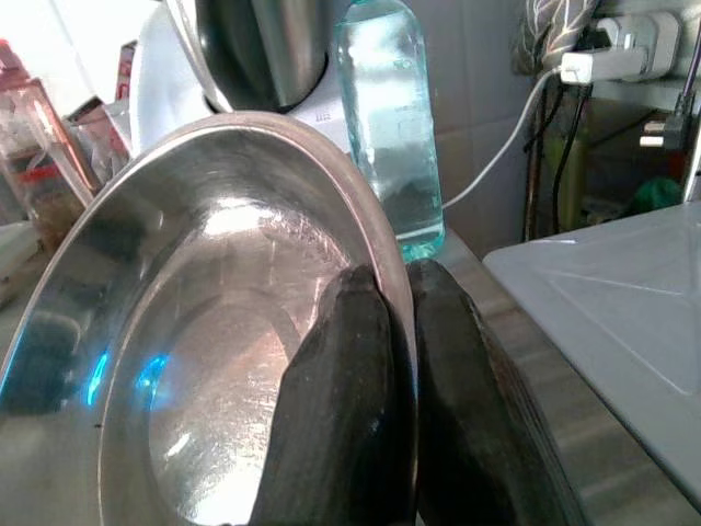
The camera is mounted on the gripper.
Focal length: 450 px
distance camera to the spot at pixel (359,315): 0.070 m
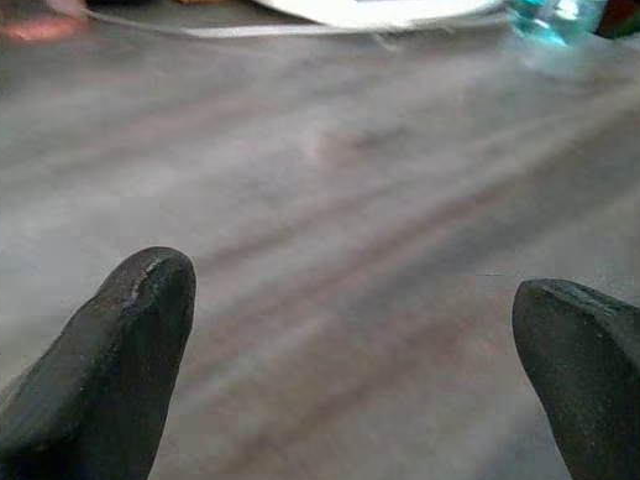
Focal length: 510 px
distance camera to the spot at pixel (388,207): 0.214 m
